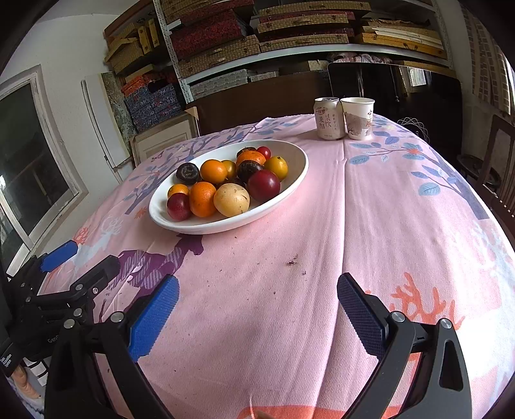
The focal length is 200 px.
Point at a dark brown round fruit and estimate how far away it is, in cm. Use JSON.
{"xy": [247, 168], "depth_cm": 25.6}
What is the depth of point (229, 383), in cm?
10.8
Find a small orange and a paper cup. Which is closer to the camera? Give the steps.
Small orange: at (202, 192), depth ≈ 23.6 cm
Paper cup: at (358, 109), depth ≈ 30.5 cm
Depths: 23.6 < 30.5
Answer: small orange
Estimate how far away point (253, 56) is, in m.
0.875
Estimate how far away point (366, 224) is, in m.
0.190
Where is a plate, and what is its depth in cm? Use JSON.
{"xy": [294, 154], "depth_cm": 30.9}
